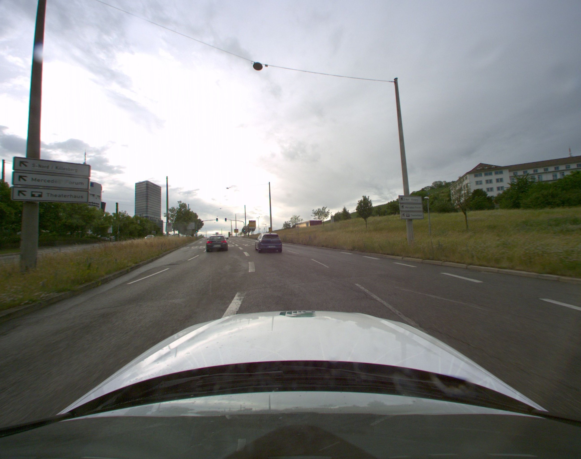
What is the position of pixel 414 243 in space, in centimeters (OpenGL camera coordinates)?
(707, -90, -1281)

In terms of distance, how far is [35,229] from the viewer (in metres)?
37.6

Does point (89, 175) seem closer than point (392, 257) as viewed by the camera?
Yes

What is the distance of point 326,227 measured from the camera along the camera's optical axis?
159 feet

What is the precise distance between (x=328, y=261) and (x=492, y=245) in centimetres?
749

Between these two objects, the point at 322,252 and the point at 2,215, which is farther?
the point at 2,215

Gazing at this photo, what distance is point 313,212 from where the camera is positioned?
43.1 metres

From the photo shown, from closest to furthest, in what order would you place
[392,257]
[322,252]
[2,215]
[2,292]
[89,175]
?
[2,292] < [89,175] < [392,257] < [322,252] < [2,215]

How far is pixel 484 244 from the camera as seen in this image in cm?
1015

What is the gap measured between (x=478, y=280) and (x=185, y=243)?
33.6 metres

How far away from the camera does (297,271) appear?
26.6 ft

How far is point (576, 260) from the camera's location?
6.76 meters

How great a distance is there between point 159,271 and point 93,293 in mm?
3436

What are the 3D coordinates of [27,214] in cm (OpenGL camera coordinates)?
(-4204, 214, -3429)

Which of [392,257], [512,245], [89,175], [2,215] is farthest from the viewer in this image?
[2,215]

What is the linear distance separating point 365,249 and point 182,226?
1589 inches

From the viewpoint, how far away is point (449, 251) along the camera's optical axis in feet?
37.5

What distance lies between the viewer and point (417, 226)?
96.1ft

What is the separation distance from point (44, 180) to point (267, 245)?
10478 mm

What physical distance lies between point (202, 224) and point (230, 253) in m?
69.6

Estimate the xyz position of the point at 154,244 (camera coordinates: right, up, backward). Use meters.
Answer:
(-12.39, -1.44, -19.17)

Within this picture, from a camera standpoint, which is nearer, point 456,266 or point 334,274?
point 334,274

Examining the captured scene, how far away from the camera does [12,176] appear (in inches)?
290
